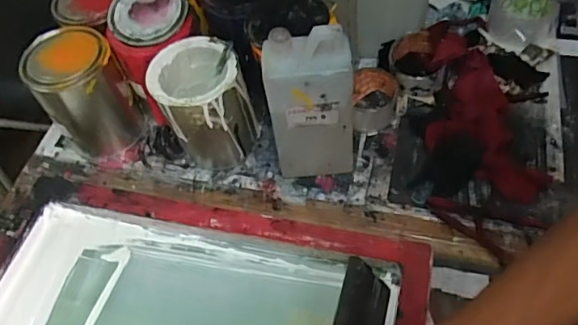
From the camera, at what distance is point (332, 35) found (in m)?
0.504

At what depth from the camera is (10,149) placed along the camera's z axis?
3.544 ft

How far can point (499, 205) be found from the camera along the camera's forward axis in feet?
1.993

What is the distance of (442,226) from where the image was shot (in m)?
0.607

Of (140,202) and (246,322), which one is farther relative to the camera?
(140,202)

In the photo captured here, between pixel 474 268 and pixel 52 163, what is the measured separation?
1.874 ft

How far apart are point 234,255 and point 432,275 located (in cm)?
22.9

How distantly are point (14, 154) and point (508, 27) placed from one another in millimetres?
979

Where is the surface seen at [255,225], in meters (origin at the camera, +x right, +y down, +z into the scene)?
(-0.038, 0.073, 0.605)

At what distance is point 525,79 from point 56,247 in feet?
2.176

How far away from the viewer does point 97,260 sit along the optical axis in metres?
0.631

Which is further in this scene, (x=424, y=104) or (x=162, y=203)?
(x=424, y=104)

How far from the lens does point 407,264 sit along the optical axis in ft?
1.920

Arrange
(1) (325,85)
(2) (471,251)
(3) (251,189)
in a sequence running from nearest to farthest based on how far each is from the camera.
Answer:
1. (1) (325,85)
2. (2) (471,251)
3. (3) (251,189)

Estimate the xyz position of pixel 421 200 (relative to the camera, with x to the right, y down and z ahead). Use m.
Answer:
(0.164, 0.047, 0.625)

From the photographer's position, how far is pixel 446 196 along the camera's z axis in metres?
0.625

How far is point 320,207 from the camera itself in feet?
2.098

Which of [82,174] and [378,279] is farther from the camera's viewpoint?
[82,174]

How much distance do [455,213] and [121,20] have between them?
478 millimetres

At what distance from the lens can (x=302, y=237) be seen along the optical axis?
0.612 metres

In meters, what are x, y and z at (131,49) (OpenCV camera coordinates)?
(-0.193, -0.139, 0.634)

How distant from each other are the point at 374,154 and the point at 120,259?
34.5cm

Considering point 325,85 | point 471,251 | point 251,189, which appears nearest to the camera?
point 325,85
